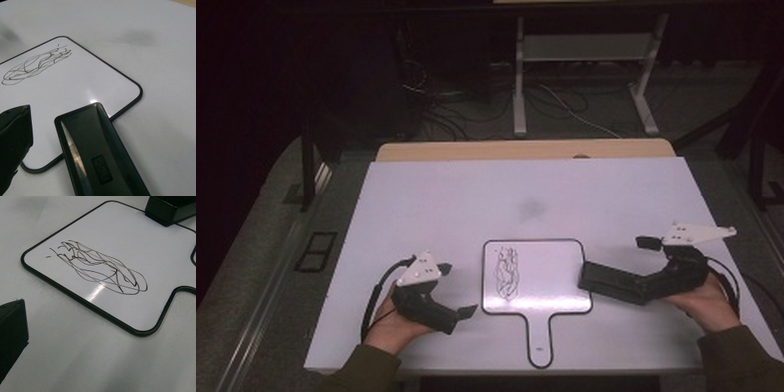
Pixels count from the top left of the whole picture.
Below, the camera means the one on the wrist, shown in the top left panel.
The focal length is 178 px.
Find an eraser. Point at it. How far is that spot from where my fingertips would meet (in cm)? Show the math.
Where the fingertips would meet: pixel (112, 108), depth ≈ 11.2 cm
Eraser: pixel (97, 155), depth ≈ 14.2 cm
Forward = object depth − fingertip depth = 14.2 − 11.2 = 3.0 cm
Right of the fingertips ≈ -1.0 cm
Down from the fingertips ≈ 4.0 cm
Straight-line distance = √(forward² + right² + down²) = √(3.0² + (-1.0)² + 4.0²) = 5.1 cm
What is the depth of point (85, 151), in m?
0.14
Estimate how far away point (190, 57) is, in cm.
25.8
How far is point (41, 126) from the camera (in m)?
0.20
